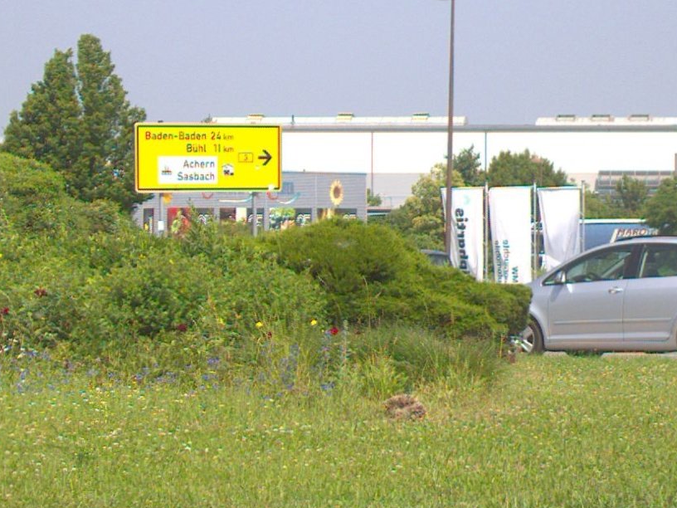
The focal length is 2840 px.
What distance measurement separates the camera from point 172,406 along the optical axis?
15.0 m

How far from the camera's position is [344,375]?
17642 millimetres

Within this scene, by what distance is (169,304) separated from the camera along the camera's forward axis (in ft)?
58.7

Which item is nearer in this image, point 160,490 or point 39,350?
point 160,490

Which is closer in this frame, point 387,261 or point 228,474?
point 228,474

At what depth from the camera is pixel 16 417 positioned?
14.4 meters

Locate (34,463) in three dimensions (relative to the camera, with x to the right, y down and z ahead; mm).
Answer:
(-1323, 904, 12389)

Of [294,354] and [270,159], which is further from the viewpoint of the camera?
[270,159]

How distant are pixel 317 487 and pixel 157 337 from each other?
5.89 metres

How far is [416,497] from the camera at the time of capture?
11.7 m

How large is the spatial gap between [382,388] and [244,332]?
4.74 ft

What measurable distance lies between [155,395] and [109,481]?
10.2 feet

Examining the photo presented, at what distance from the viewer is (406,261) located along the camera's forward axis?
1005 inches

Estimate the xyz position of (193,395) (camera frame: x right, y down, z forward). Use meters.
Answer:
(-0.78, 0.75, 15.23)

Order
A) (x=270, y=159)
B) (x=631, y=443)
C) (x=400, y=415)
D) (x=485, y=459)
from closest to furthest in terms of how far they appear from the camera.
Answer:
(x=485, y=459), (x=631, y=443), (x=400, y=415), (x=270, y=159)

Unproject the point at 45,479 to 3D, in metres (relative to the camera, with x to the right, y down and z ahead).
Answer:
(-1.22, 0.93, 11.82)

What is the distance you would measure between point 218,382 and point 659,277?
18.9 metres

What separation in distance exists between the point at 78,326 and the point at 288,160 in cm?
2934

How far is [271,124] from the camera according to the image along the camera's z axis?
4640cm

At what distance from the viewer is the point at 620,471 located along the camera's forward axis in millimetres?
13256

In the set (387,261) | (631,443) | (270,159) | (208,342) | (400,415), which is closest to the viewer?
(631,443)

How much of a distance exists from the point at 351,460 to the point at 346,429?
1.91 m

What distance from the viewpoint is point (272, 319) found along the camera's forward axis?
18.7m
